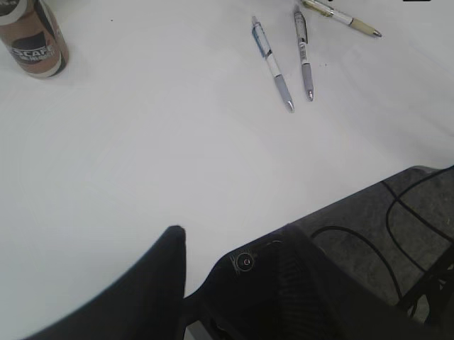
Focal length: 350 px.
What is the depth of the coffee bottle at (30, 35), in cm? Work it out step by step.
Actual span ≈ 5.3 cm
Edge pixels: (6, 46), (57, 25)
Apparent span = sqrt((57 - 6)^2 + (46 - 25)^2) = 55 px
Distance from the camera = focal length * actual span / apparent span = 350 * 5.3 / 55 = 33.7 cm
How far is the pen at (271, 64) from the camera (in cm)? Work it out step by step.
Actual span ≈ 14.7 cm
Edge pixels: (252, 18), (292, 112)
Apparent span = sqrt((292 - 252)^2 + (112 - 18)^2) = 102 px
Distance from the camera = focal length * actual span / apparent span = 350 * 14.7 / 102 = 50.4 cm
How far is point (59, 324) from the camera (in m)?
0.066
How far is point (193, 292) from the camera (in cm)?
39.7
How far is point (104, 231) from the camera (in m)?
0.389
